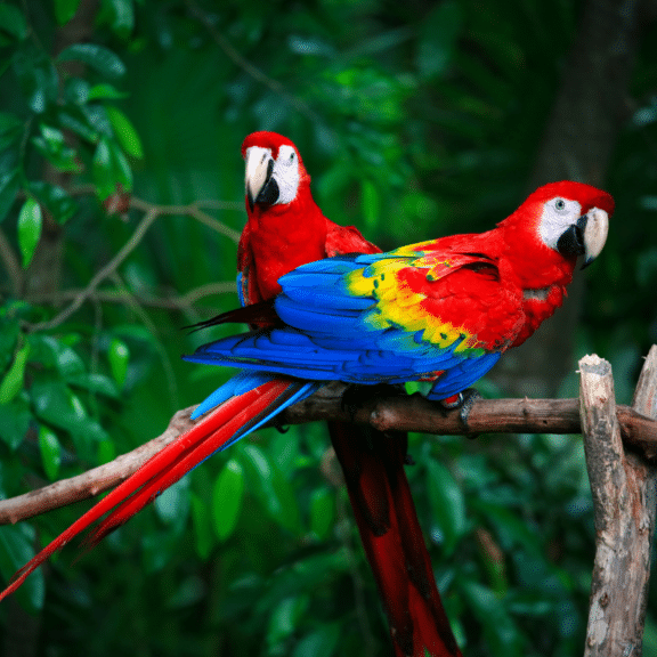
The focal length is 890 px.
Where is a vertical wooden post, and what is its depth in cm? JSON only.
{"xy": [624, 499], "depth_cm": 97.7}
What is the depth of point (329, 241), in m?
1.238
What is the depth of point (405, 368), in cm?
106.4
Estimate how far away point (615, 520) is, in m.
0.974
